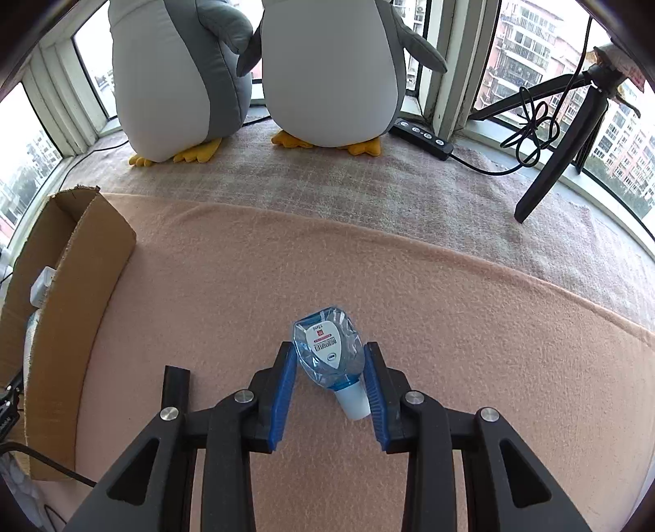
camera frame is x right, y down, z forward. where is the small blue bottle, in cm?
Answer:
(-0.1, 2.5, 11.3)
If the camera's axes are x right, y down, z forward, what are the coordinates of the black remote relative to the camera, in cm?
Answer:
(7.6, -15.9, 21.3)
